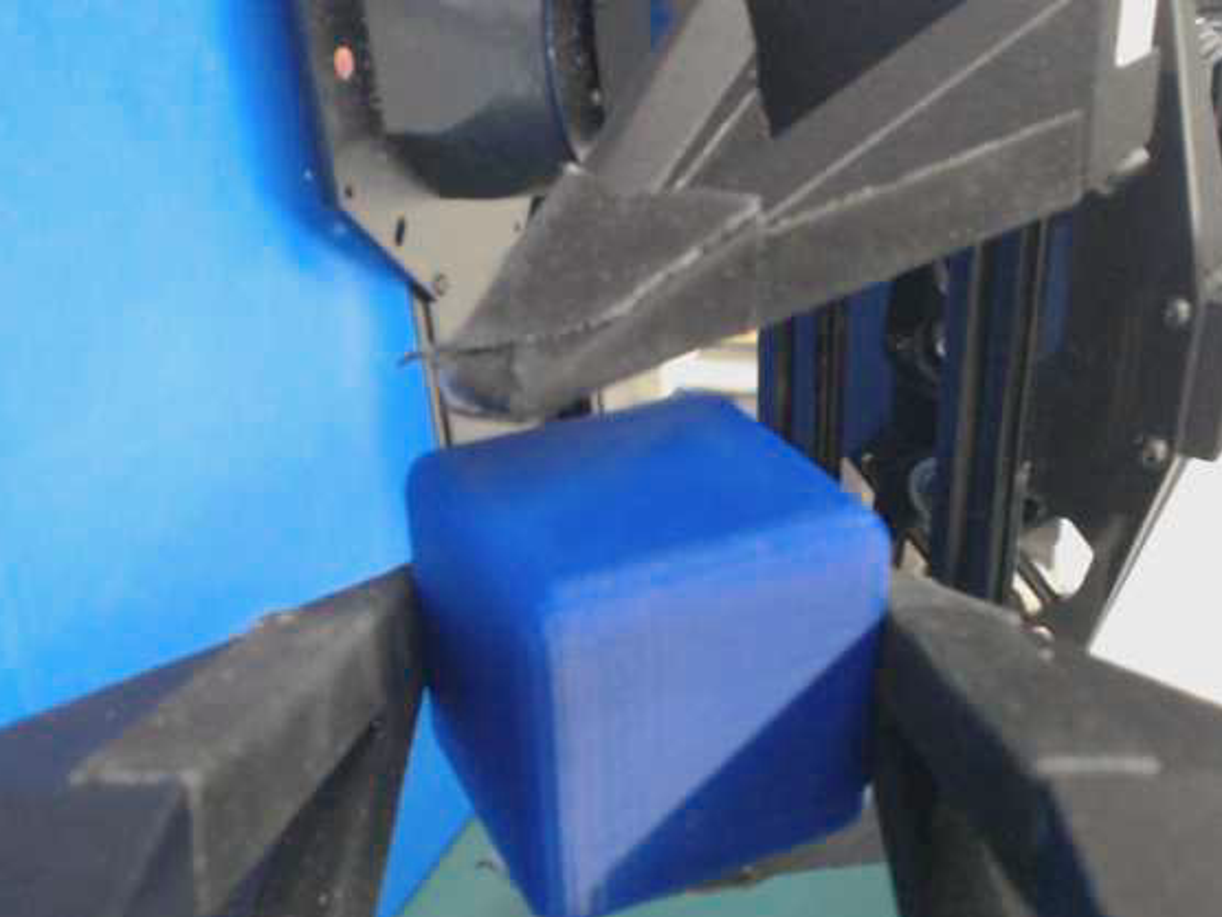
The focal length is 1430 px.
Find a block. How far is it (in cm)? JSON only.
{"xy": [627, 638], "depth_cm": 12.6}
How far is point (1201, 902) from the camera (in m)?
0.08
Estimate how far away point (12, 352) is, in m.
0.41
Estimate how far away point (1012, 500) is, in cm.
20.5
